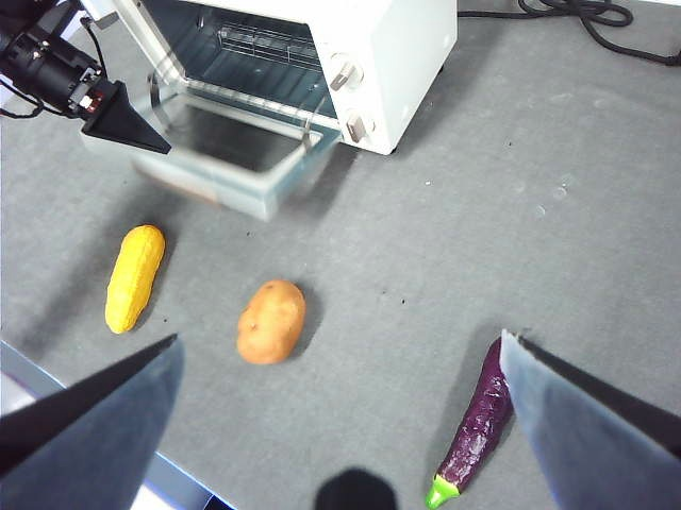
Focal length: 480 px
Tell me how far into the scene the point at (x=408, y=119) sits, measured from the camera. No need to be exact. 58 centimetres
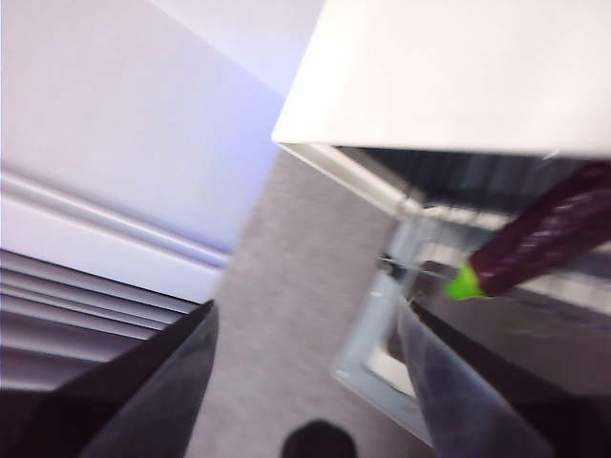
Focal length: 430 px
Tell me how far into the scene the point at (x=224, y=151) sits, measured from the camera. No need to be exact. 128 centimetres
